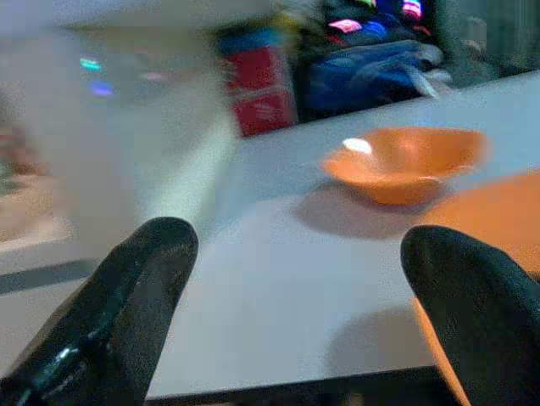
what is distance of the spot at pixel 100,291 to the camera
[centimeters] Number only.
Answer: 6.5
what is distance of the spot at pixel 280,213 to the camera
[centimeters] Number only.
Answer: 51.6
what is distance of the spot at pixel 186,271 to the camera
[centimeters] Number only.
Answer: 9.6
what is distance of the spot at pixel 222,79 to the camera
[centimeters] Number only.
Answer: 88.2
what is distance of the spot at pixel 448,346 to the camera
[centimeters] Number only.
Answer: 8.2
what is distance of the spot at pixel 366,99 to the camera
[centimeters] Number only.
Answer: 94.4
